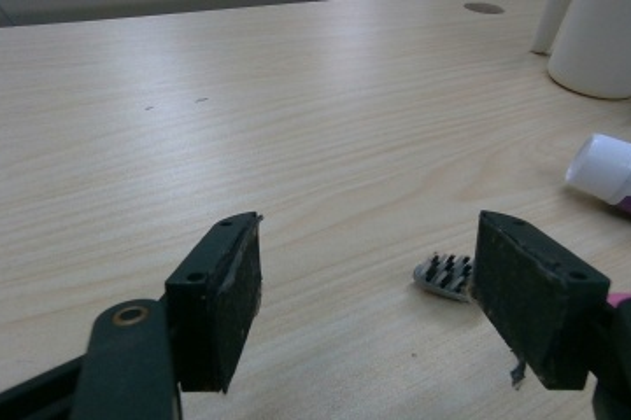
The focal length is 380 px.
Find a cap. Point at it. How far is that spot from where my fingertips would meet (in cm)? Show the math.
Where the fingertips would meet: at (370, 235), depth: about 11.4 cm
Cap: at (607, 158), depth: about 17.0 cm
Ahead = object depth - fingertip depth = 17.0 - 11.4 = 5.6 cm
Right of the fingertips: about 11.1 cm
Down from the fingertips: about -3.1 cm
Total distance = sqrt(ahead^2 + right^2 + down^2) = sqrt(5.6^2 + 11.1^2 + (-3.1)^2) = 12.8 cm
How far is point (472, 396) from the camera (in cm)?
11.9
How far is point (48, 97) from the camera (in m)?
0.243
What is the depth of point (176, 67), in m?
0.286
